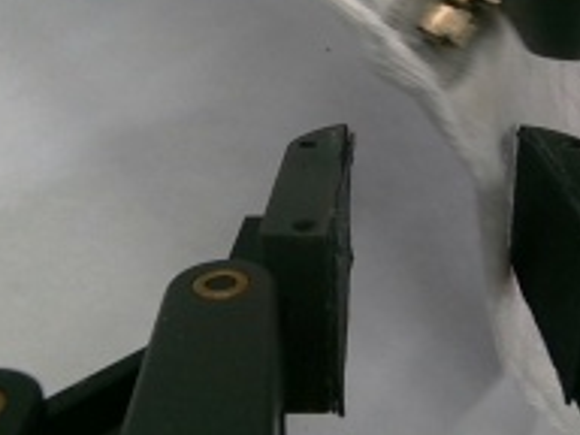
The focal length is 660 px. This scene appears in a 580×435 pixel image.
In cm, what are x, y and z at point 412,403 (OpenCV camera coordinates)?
(2.3, 3.5, 12.4)

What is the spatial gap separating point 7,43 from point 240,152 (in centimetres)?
4.4

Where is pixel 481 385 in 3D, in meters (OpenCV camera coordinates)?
(0.038, 0.033, 0.129)

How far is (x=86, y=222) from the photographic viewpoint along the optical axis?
0.116 m

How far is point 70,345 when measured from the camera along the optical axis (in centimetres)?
11.1

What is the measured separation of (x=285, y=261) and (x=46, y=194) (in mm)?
57

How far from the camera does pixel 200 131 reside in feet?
0.407

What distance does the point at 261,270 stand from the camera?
7.6 cm

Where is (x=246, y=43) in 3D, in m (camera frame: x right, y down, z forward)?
(-0.008, -0.034, 0.129)

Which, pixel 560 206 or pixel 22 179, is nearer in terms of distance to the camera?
pixel 560 206

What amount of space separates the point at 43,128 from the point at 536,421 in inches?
4.27

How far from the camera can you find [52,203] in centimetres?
11.5

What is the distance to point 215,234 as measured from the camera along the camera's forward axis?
12.1 centimetres

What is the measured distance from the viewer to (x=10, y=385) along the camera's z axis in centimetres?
6.6

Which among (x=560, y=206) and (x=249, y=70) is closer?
(x=560, y=206)

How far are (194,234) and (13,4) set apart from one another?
0.052m

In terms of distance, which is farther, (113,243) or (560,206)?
(113,243)

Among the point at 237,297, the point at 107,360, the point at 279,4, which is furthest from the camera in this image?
the point at 279,4

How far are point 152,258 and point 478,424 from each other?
0.069m

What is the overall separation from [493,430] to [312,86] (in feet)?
0.252

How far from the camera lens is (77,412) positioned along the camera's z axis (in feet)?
0.231

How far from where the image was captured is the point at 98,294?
0.114m

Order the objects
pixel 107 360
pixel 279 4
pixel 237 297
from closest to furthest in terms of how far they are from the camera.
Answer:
pixel 237 297
pixel 107 360
pixel 279 4
